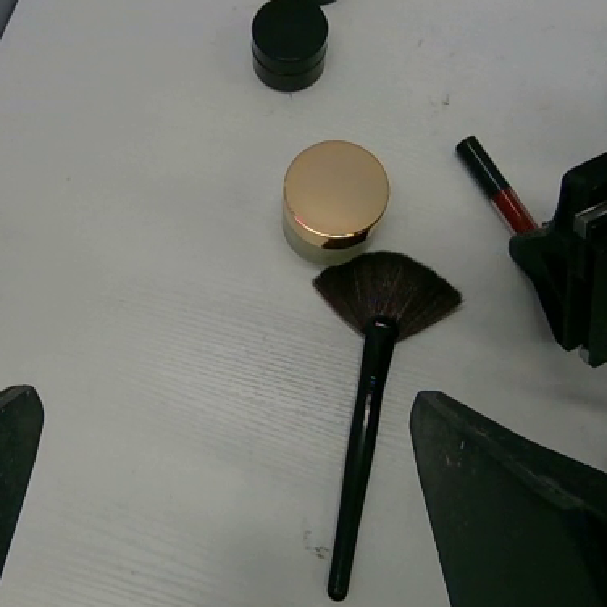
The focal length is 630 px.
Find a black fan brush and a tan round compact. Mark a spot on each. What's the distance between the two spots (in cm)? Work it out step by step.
Black fan brush: pixel (389, 296), depth ≈ 34.7 cm
Tan round compact: pixel (336, 183), depth ≈ 32.5 cm
Offset across the image ≈ 6.5 cm
Depth offset = 34.7 − 32.5 = 2.2 cm
Distance = √(offset across the image² + depth offset²) = √(6.5² + 2.2²) = 6.9 cm
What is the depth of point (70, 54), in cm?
40.1
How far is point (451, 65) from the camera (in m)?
0.387
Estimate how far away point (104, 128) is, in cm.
38.8
